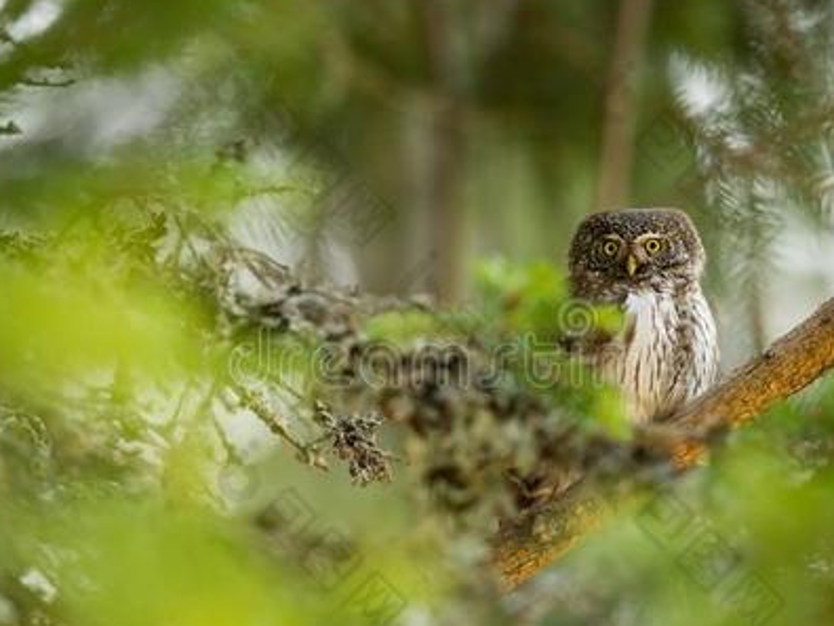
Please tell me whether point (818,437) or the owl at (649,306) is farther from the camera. owl at (649,306)
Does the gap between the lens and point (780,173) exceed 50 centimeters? yep
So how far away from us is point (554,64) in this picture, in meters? 1.28
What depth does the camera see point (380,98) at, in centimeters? 131
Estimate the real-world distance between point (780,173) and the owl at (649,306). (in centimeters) 10
